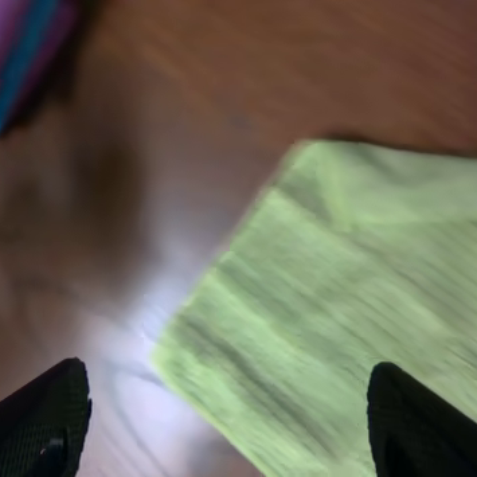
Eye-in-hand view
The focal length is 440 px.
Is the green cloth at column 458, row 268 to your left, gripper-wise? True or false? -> False.
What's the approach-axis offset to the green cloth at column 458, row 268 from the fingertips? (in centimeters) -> 17.4 cm.
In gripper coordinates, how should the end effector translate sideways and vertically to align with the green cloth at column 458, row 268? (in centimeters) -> 14.9 cm to the right and 6.5 cm down.
